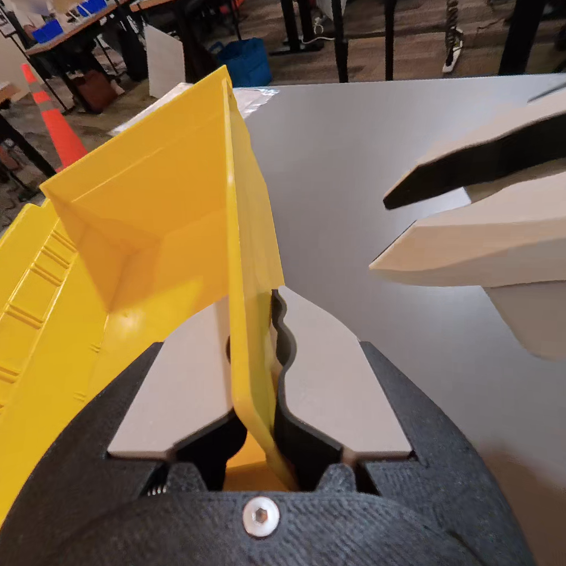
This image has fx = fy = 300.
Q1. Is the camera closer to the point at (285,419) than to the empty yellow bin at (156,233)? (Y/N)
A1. Y

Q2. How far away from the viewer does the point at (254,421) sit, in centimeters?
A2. The depth is 7.4 cm.

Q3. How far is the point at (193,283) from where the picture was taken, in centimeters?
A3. Looks like 26.3 cm.

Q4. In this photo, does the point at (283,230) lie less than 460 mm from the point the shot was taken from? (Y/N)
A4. Y

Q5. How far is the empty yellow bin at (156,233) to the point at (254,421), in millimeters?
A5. Just about 303 mm.

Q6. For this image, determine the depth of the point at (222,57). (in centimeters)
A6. 250.5 cm.

